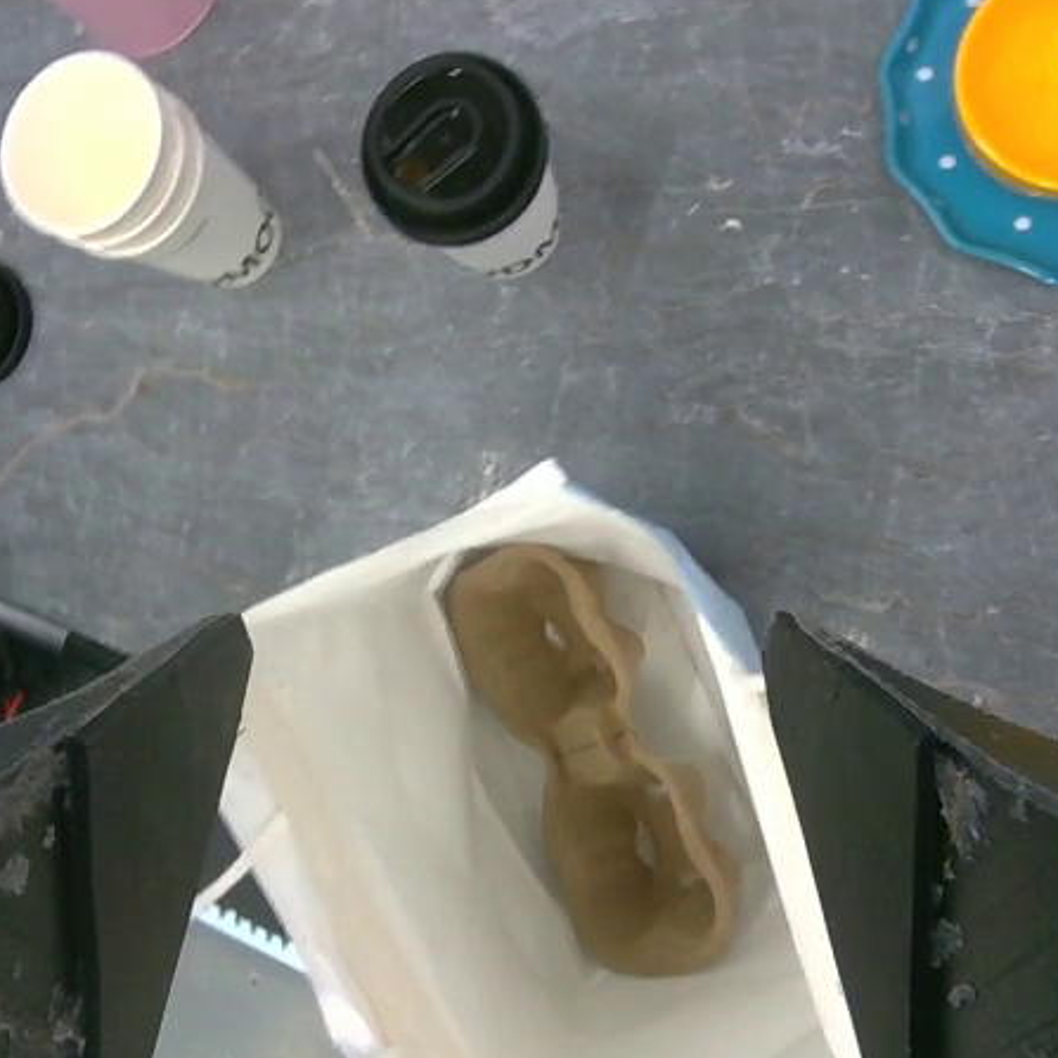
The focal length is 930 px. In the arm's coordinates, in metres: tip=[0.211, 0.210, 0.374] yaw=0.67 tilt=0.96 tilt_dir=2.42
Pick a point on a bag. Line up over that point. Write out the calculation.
Bag: at (382, 796)
Going straight down, the gripper lands at: (682, 588)
Gap right in the image ≈ -0.103 m
Gap up in the image ≈ -0.077 m
Image right, in the arm's axes = (cos(yaw), sin(yaw)) = (cos(0.67), sin(0.67)) = (0.784, 0.621)
Image up, in the arm's axes = (-sin(yaw), cos(yaw)) = (-0.621, 0.784)
Move = gap right × image right + gap up × image up = -0.103 × (0.784, 0.621) + (-0.077) × (-0.621, 0.784) = (-0.033, -0.124) m
Target = tip + move = (0.211, 0.210) + (-0.033, -0.124) = (0.178, 0.086) m
Distance to move = √((-0.033)² + (-0.124)²) = 0.128 m
Lined up before moving (within 0.02 m)? 0.128 ≥ 0.02, so no
